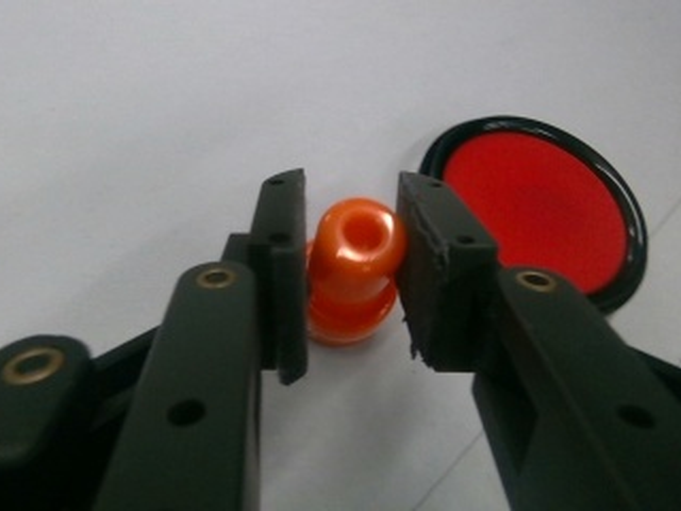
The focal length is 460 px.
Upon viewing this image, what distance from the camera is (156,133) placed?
0.135 metres

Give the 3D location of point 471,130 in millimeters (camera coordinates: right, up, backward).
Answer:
(39, 38, -141)

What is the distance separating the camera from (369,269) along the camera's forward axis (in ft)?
0.309

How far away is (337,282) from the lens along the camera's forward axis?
0.314 feet

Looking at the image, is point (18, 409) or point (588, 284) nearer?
point (18, 409)

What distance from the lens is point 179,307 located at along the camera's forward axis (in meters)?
0.067

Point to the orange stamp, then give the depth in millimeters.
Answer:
(352, 273), 94 millimeters

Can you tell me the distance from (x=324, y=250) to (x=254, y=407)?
42 mm

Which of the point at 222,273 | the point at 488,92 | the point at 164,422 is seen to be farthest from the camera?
the point at 488,92

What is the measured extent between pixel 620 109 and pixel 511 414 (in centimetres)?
15.7

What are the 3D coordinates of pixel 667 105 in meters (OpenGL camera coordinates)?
(0.129, 0.060, -0.188)

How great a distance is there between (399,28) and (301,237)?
130 millimetres

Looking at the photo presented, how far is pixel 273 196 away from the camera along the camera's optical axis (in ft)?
0.312

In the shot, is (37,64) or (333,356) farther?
(37,64)

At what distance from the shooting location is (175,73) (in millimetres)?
147

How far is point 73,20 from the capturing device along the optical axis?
149mm

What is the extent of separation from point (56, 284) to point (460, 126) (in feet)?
0.390

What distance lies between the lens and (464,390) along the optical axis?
116 mm
